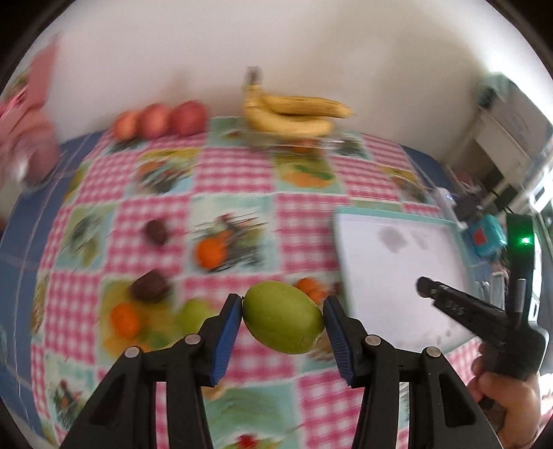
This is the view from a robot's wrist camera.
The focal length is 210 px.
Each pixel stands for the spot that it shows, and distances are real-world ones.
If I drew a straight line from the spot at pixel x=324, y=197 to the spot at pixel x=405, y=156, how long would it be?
Somewhere around 34.9 cm.
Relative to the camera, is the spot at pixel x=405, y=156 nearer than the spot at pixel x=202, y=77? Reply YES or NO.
NO.
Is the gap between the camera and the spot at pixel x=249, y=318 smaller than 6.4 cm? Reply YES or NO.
NO.
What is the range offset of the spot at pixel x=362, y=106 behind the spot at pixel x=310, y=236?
Depth difference is 12.9 cm.
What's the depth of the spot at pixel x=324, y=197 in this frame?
Looks like 32.7 cm.
